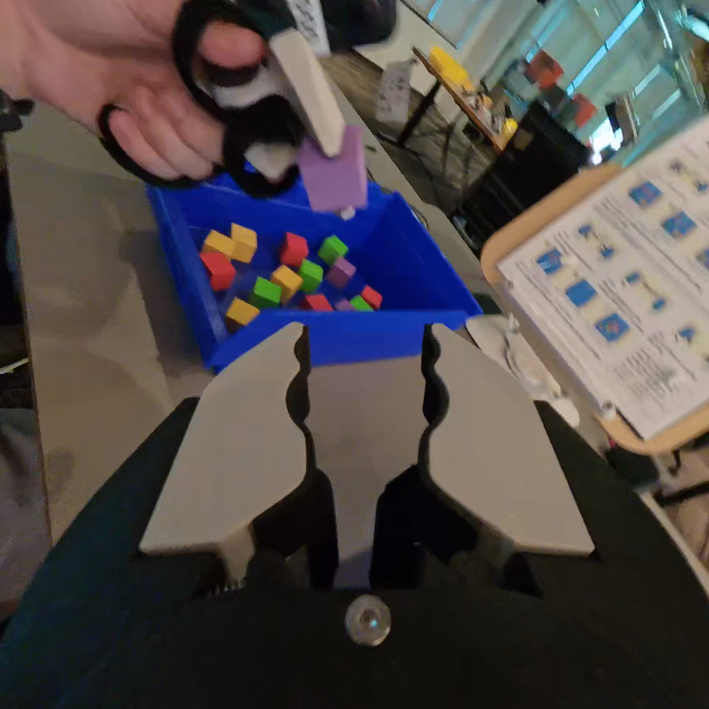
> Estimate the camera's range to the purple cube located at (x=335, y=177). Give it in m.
0.174
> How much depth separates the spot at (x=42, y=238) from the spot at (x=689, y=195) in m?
0.159
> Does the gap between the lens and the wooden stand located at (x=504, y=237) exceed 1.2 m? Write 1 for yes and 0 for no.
0
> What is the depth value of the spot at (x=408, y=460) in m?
0.385
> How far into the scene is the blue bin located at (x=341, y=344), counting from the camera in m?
0.358
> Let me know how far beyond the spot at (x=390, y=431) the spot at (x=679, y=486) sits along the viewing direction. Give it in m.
2.117
